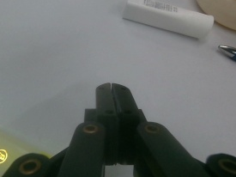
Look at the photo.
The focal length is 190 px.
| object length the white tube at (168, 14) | 0.09 m |
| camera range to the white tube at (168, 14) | 0.19 m |
